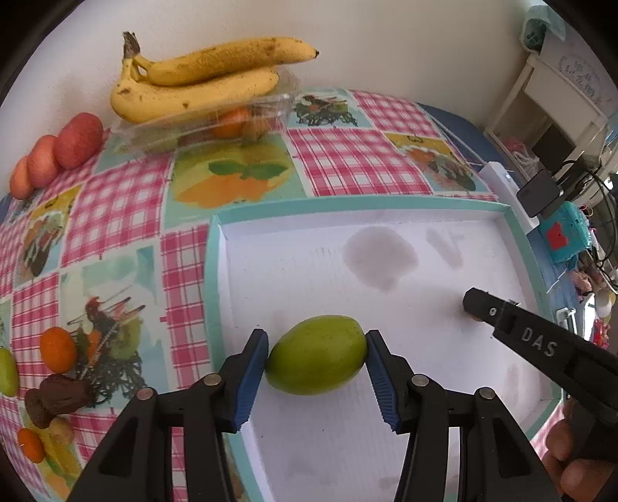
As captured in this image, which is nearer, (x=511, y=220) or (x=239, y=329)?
(x=239, y=329)

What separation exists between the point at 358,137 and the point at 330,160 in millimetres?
72

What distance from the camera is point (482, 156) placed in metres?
0.30

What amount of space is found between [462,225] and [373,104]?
22.8cm

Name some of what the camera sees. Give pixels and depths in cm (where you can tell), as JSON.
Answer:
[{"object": "shallow teal-rimmed tray", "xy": [386, 203], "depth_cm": 15.8}, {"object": "tabletop", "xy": [340, 155], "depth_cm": 20.8}, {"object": "clear plastic container", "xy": [201, 128]}, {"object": "green fruit", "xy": [315, 354], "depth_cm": 9.8}]

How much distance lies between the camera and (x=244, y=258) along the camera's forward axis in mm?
150

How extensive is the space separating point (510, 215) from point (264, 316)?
266 mm

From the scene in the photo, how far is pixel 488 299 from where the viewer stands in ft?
0.42

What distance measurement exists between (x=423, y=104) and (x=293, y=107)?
28.0 centimetres

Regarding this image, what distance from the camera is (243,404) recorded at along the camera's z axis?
0.229ft

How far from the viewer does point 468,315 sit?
0.16 metres

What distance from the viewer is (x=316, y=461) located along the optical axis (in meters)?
0.11

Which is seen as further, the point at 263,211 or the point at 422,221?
the point at 422,221

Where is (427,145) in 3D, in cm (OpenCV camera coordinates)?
(15.4, -17.0, 26.0)

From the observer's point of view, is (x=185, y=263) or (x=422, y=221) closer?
(x=185, y=263)

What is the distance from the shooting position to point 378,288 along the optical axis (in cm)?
15.6

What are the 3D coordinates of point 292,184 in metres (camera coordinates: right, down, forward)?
(-0.016, -0.070, 0.181)

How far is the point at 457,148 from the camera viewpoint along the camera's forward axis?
28.1 centimetres
